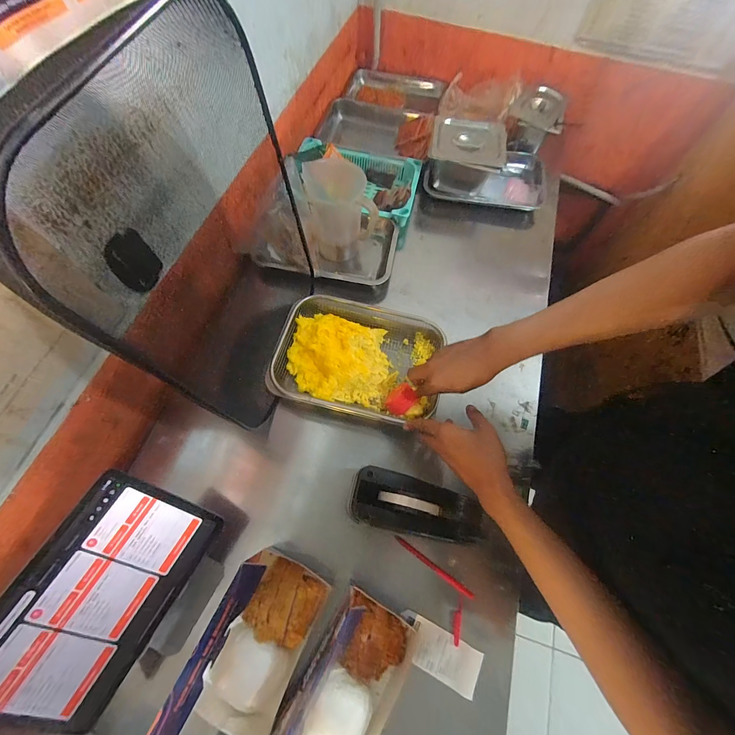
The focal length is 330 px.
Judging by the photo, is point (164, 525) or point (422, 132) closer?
point (164, 525)

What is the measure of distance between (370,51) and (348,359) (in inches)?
34.32

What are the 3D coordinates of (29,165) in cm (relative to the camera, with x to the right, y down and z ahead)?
(-31.5, -18.9, 30.4)

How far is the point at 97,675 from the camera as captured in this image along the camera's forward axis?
376 mm

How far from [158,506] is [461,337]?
59.3 cm

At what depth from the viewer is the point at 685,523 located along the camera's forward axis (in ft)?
1.347

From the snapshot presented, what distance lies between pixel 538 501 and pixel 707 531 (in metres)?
0.194

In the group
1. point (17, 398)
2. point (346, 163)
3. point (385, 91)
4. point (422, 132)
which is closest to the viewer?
point (17, 398)

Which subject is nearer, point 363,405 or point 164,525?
point 164,525

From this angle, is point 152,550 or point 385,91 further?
point 385,91

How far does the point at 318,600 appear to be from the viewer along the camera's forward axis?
45.5cm

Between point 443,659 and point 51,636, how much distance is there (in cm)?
47.8

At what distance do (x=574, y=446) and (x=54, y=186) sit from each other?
0.763 m

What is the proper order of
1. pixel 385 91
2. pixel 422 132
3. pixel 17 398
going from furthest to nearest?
pixel 385 91
pixel 422 132
pixel 17 398

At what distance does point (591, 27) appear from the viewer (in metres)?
0.833

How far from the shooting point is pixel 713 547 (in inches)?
14.97

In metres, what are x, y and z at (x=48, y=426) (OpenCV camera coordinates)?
(-0.387, 0.072, 0.396)

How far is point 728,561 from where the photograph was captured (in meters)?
0.365

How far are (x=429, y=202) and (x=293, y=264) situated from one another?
40.4cm

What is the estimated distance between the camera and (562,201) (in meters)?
1.190

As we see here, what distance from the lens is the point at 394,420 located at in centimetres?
52.5

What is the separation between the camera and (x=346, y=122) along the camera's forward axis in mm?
836

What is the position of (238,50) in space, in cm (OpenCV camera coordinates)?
(-13.1, -32.2, 33.1)
